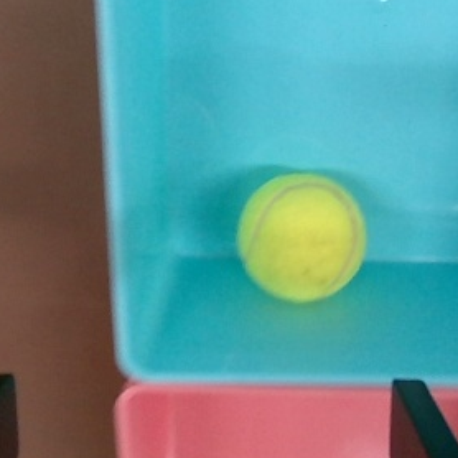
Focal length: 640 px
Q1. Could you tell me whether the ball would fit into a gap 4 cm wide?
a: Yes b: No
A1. b

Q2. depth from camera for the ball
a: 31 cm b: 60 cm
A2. a

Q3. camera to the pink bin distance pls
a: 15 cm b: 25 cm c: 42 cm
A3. c

